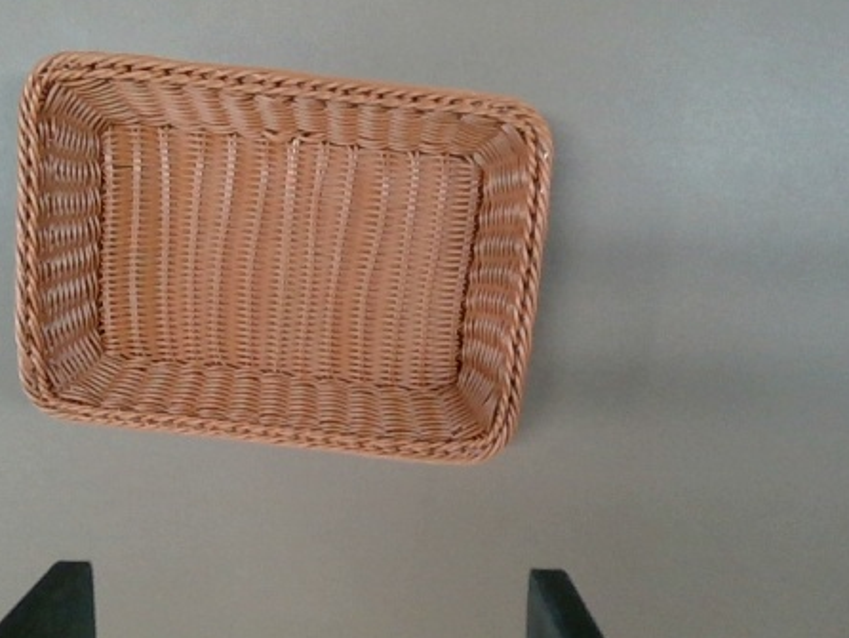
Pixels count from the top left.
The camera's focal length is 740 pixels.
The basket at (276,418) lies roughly 35.8 centimeters from the fingertips.
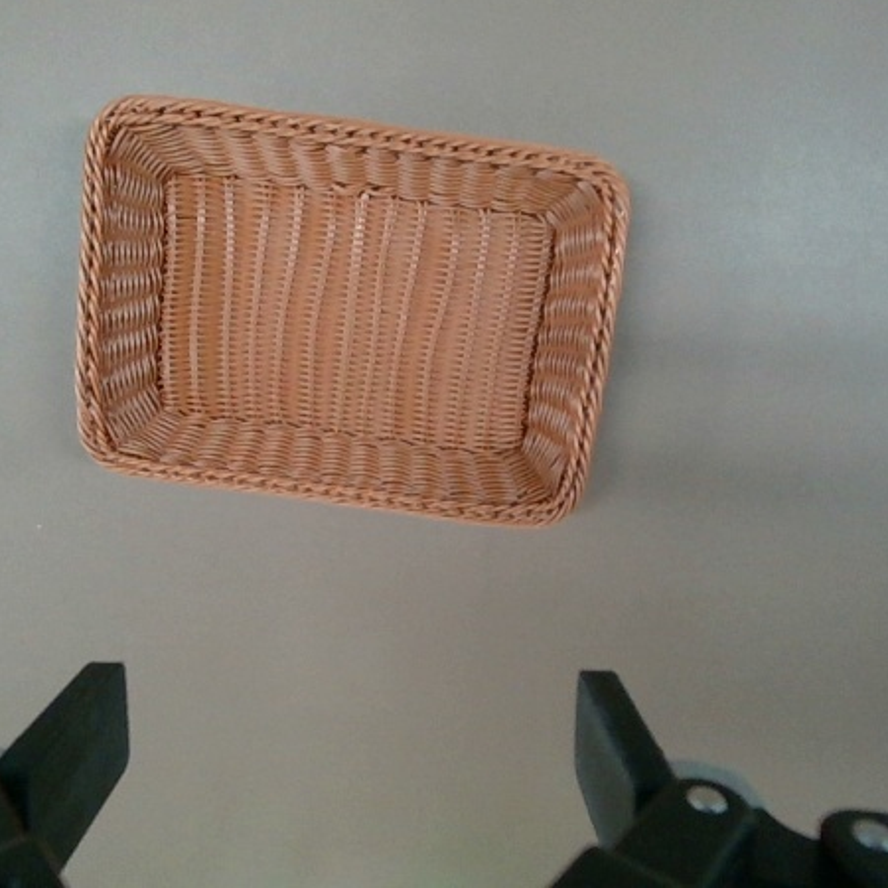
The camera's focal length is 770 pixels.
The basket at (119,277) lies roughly 42.2 centimeters from the fingertips.
